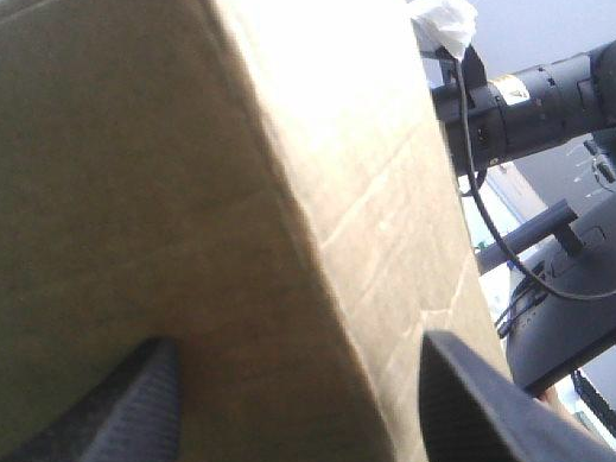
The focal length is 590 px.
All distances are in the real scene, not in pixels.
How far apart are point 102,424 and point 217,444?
0.045 meters

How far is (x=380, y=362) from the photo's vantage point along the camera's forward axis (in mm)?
119

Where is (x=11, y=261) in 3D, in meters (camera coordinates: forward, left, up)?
(0.120, 0.061, -0.006)

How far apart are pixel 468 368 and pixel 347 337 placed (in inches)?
0.87

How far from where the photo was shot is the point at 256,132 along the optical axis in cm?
9.8

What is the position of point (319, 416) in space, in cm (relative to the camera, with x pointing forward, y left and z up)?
(11.5, -0.2, -3.6)

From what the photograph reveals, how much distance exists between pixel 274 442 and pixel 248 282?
0.116ft

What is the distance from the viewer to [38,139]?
0.109 m

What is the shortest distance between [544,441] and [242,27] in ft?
0.254

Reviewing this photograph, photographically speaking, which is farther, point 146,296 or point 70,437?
point 146,296

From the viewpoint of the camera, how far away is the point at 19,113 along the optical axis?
0.353ft

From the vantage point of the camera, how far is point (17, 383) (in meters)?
0.132

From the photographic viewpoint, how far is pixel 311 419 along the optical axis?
0.378 feet

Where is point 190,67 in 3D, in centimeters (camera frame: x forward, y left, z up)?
(9.7, 1.9, 2.7)

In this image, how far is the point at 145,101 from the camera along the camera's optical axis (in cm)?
10.1

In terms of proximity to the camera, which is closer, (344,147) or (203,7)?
(203,7)

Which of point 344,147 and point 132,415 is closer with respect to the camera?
point 132,415

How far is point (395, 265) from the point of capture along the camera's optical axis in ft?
0.477

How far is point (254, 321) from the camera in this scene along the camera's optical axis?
11.1 centimetres

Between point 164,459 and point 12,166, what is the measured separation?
62 millimetres
